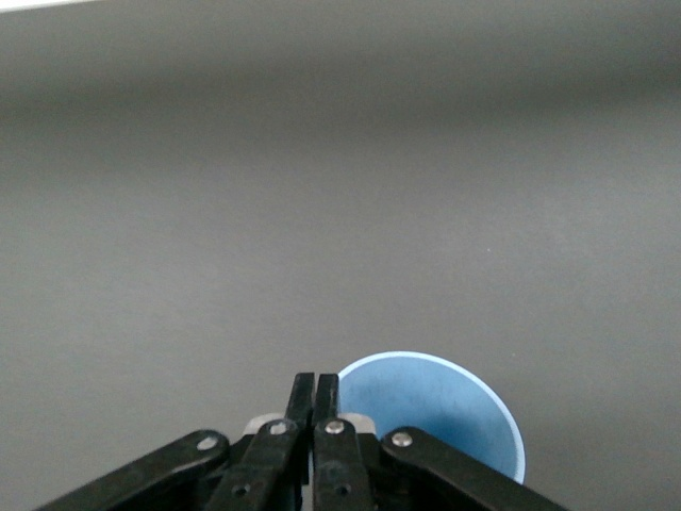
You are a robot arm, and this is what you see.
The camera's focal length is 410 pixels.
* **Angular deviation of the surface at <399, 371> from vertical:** 48 deg
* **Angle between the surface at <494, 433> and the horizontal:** 78 deg
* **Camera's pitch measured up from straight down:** 14 deg
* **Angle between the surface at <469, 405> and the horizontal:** 63 deg
